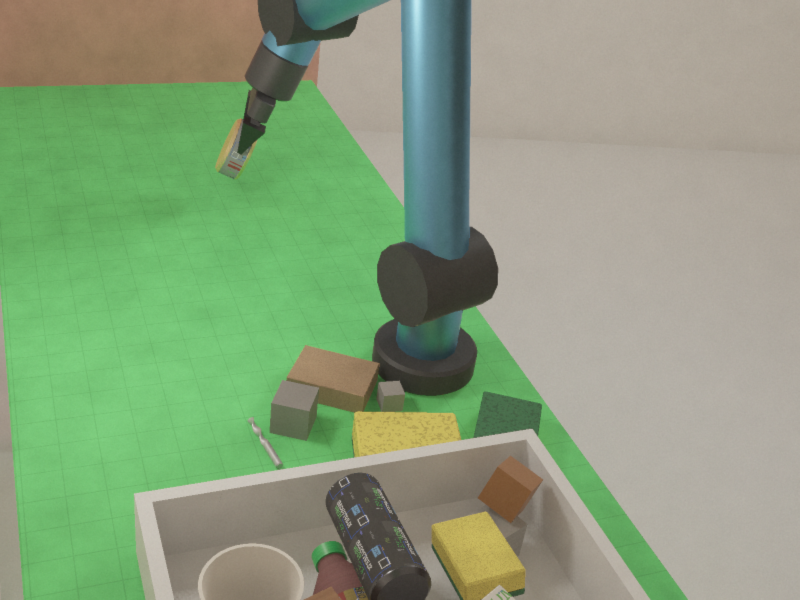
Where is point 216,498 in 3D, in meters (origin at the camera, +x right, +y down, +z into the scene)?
(-0.167, 0.180, 0.911)

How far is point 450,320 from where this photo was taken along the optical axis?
1153mm

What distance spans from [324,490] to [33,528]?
10.80 inches

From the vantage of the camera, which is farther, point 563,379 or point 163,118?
point 563,379

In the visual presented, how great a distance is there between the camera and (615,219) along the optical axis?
3.50m

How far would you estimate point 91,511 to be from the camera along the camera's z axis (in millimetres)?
967

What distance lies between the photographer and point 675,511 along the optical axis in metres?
2.30

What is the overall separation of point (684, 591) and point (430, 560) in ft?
4.35

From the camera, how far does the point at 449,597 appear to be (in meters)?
0.93

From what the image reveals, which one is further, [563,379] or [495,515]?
[563,379]

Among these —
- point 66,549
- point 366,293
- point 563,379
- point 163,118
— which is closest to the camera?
point 66,549

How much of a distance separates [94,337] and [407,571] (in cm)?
56.7

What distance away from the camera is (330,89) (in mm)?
3761

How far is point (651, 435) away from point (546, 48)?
1.80 metres

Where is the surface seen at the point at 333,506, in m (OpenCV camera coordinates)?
(-0.059, 0.183, 0.890)

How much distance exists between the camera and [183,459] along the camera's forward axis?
1041 millimetres

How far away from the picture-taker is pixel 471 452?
998mm

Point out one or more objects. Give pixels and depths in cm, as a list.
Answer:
- cube (510, 489): 94.8 cm
